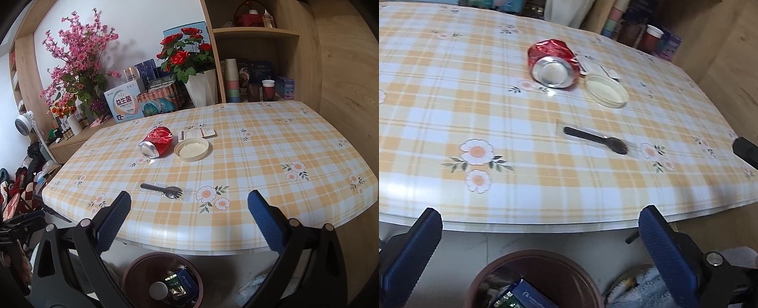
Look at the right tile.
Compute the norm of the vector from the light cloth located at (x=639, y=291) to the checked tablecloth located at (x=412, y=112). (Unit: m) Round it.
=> 0.58m
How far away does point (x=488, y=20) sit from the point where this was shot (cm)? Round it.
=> 52cm
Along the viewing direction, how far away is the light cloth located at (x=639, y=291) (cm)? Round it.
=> 50cm
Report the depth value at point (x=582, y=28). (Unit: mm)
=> 773mm
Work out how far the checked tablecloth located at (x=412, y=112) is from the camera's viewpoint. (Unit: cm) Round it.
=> 26cm
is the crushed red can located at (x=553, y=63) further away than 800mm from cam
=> No
